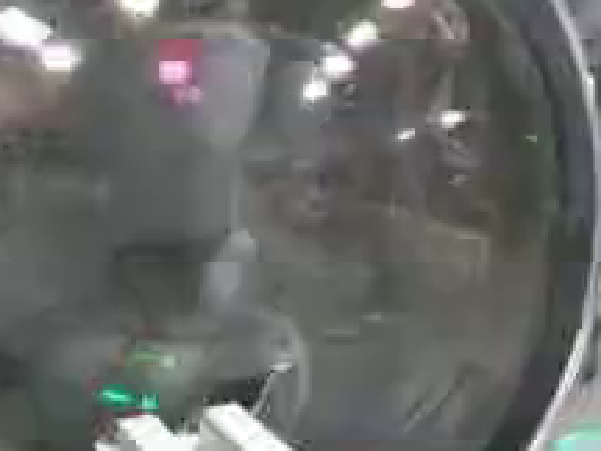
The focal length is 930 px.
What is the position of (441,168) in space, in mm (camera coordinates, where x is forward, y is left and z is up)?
(453, -70, 28)

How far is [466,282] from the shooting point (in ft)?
1.486

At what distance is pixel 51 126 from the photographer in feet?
1.550

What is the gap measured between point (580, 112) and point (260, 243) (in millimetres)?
169

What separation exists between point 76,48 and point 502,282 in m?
0.237

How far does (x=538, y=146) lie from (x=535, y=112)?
16 mm

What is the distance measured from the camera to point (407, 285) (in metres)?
0.461

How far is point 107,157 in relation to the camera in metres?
0.469

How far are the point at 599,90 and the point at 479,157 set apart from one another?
0.067m

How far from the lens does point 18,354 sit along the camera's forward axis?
48.6cm

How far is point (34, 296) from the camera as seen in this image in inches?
19.11

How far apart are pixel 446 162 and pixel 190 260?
0.444 feet

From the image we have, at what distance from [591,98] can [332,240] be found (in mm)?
145

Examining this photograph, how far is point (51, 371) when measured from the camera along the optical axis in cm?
48.2

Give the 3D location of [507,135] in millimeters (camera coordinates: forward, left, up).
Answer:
(439, -101, 44)

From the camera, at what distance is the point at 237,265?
469 millimetres

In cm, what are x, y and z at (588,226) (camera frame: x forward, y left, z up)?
(42.4, -13.7, -0.1)

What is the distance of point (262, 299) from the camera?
470 mm
